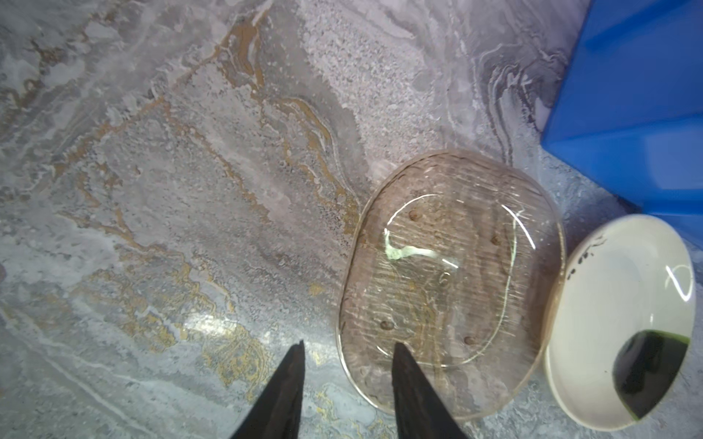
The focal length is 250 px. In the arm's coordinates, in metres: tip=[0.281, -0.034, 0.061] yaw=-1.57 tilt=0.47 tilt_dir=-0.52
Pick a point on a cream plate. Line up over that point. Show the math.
Cream plate: pixel (623, 323)
Where the gripper would land: (325, 303)
Offset right in the picture ≈ 0.243 m
Offset up in the picture ≈ -0.039 m
Picture right, in the arm's axes = (cos(yaw), sin(yaw)) = (cos(-1.57), sin(-1.57)) = (0.001, -1.000)
Picture up, in the arm's axes = (-sin(yaw), cos(yaw)) = (1.000, 0.001)
Move = offset right × picture right + offset up × picture up = 0.243 × (0.001, -1.000) + (-0.039) × (1.000, 0.001) = (-0.039, -0.243) m
Goal = tip + move = (0.281, -0.034) + (-0.039, -0.243) = (0.242, -0.277) m
Distance to move = √((-0.039)² + (-0.243)²) = 0.246 m
Lined up before moving (within 0.02 m)? 0.246 ≥ 0.02, so no
